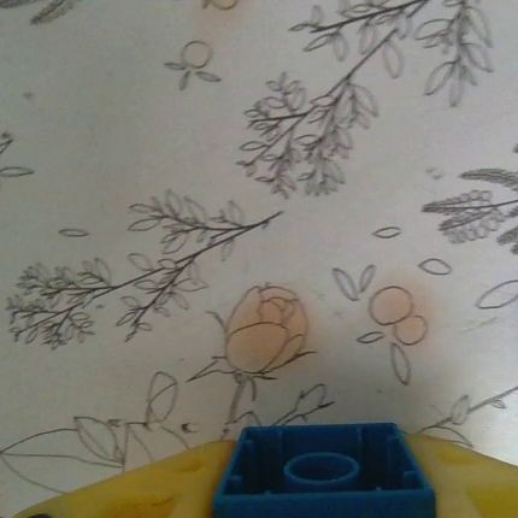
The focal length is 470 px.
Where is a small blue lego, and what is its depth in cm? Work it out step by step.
Position in the image: (319, 494)
Endpoints: (213, 500), (434, 500)
Size in pixels = 434 − 213 = 221 px
Real size ≈ 3.2 cm
Depth = focal length × real size / size in pixels = 470 × 3.2 / 221 = 6.8 cm
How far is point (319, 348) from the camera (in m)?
0.096
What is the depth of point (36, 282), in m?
0.095
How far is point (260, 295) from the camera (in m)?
0.095
